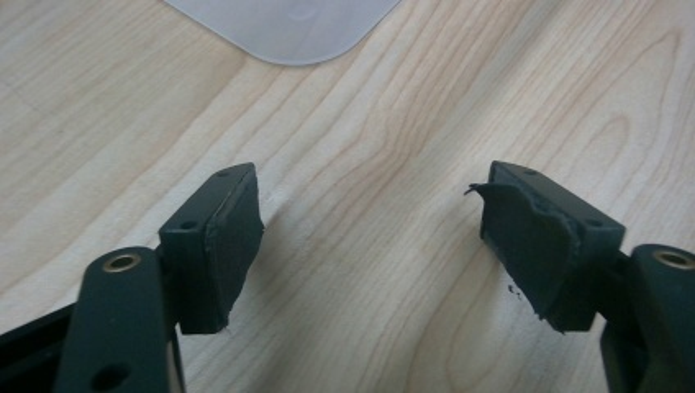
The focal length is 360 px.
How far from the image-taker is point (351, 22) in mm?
140

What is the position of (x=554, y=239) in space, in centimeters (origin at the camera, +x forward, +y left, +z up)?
(6.8, -4.0, -0.8)

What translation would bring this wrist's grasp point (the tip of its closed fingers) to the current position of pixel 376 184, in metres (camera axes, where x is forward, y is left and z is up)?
(0.003, 0.001, 0.006)

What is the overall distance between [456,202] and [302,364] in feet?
0.21

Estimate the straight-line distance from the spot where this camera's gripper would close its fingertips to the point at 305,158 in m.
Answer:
0.03

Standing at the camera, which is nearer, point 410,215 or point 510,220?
point 510,220

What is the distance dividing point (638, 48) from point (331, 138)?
0.12 metres

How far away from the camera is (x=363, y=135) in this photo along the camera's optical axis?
0.398 ft

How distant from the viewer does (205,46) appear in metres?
0.14

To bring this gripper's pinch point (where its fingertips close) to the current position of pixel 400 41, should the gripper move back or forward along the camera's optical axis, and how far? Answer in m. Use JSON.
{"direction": "forward", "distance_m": 0.025}

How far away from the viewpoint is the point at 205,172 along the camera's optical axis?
11.8 centimetres

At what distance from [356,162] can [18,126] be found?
0.12m

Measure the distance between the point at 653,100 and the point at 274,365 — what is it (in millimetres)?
152

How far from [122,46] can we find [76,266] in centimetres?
8.8

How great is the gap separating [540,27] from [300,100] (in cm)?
9.8

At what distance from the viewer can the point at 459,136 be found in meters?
0.12

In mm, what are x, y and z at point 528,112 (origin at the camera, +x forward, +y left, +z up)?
(123, -63, 29)

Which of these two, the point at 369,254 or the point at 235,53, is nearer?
the point at 369,254

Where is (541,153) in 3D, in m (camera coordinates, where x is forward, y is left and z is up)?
(0.117, -0.064, 0.014)

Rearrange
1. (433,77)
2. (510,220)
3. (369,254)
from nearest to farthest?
(510,220), (369,254), (433,77)

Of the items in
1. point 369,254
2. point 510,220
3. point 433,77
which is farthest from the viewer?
point 433,77

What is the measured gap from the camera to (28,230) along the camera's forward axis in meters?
0.11

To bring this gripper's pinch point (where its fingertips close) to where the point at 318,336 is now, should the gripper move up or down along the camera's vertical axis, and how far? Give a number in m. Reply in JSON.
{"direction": "down", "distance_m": 0.036}

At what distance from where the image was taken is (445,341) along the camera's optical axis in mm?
96

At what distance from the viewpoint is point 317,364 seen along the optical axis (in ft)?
0.31

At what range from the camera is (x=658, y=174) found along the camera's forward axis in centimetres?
11.3
